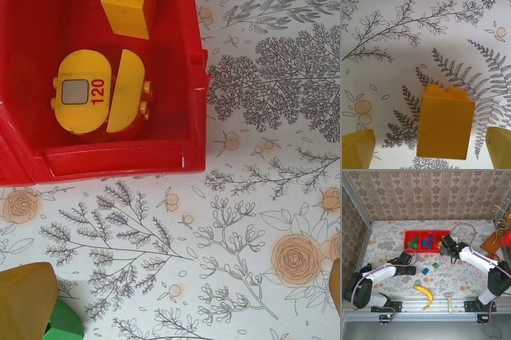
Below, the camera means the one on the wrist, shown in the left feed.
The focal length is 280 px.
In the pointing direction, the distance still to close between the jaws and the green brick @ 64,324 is 6 centimeters.
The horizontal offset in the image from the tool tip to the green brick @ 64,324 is 9 centimeters to the left.
